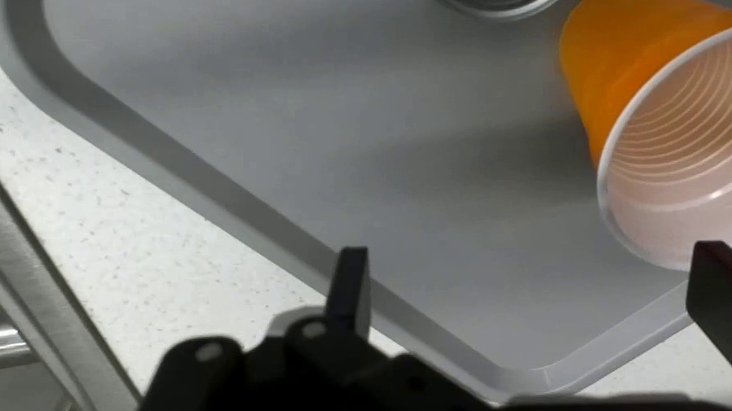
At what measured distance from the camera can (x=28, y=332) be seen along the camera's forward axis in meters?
0.389

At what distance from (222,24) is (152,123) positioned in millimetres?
65

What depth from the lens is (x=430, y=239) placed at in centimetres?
33.9

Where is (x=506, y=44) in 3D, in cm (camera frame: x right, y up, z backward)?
(6.7, 7.7, -28.2)

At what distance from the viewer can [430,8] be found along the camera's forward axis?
27.7 centimetres

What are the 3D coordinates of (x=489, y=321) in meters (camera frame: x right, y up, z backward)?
(0.077, -0.072, -0.368)

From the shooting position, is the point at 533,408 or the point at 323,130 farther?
the point at 323,130

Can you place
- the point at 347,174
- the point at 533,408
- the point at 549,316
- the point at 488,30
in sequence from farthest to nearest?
the point at 549,316
the point at 347,174
the point at 488,30
the point at 533,408

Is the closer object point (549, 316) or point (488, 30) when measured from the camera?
point (488, 30)

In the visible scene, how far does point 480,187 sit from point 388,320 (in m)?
0.098

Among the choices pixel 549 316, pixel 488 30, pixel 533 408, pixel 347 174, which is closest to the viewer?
pixel 533 408

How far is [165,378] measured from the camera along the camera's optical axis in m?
0.105

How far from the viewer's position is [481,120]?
302 mm

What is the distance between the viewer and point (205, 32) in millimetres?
285

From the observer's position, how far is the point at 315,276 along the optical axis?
340mm

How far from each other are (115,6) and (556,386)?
0.336 meters

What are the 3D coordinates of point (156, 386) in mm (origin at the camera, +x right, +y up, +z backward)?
(-35, -30, -103)

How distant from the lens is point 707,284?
14.4 centimetres

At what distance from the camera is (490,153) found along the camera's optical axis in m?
0.310

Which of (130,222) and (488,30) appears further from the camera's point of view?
(130,222)

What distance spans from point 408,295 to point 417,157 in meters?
0.089

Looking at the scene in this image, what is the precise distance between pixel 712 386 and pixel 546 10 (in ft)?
1.029

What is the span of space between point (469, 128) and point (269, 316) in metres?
0.179
